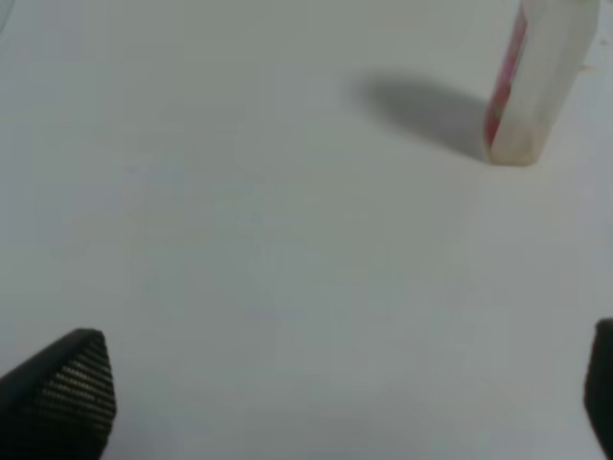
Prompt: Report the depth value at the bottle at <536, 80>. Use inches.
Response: Measured from the camera, the bottle at <536, 80> is 15 in away.

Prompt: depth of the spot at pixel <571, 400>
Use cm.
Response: In camera coordinates, the spot at pixel <571, 400> has a depth of 34 cm.

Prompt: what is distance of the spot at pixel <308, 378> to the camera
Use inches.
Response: Measured from the camera, the spot at pixel <308, 378> is 14 in away.

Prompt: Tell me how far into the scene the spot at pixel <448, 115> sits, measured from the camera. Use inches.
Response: The z-distance from the camera to the spot at pixel <448, 115> is 19 in.

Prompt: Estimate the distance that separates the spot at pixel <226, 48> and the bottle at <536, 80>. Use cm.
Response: The straight-line distance between the spot at pixel <226, 48> and the bottle at <536, 80> is 29 cm.

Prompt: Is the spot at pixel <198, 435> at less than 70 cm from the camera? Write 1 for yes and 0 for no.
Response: 1

